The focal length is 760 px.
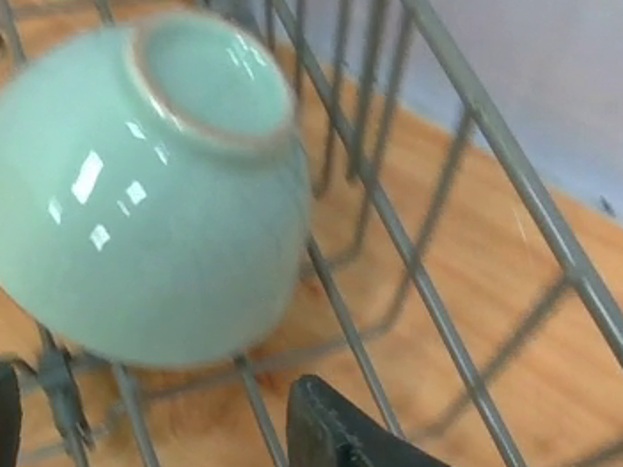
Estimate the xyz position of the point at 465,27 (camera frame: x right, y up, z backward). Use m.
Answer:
(0.058, 0.079, -0.316)

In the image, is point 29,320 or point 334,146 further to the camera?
point 334,146

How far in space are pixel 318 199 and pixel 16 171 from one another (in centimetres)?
15.1

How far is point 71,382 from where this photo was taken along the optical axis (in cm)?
25.7

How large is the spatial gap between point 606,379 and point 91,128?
8.56 inches

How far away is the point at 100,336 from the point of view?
7.84 inches

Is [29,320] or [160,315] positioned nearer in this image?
[160,315]

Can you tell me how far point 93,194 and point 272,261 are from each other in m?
0.05

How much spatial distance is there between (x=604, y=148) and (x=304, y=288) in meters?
0.13

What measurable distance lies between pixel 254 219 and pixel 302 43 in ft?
0.45

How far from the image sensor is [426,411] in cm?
29.6

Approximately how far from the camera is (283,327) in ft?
0.99

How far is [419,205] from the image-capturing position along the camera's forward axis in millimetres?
334

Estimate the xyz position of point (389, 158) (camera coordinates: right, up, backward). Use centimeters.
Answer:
(3.2, 3.2, -34.3)

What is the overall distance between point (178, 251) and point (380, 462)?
0.11 m

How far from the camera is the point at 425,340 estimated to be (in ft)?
1.01

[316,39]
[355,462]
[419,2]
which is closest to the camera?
[355,462]

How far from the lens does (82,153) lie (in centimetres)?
19.4

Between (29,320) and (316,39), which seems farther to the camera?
(316,39)

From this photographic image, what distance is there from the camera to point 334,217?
32.4 cm

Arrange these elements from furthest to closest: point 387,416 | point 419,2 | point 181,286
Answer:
point 387,416 > point 181,286 > point 419,2

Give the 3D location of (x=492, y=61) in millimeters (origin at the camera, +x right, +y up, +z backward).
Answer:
(69, 67, -320)

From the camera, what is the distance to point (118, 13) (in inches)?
14.50
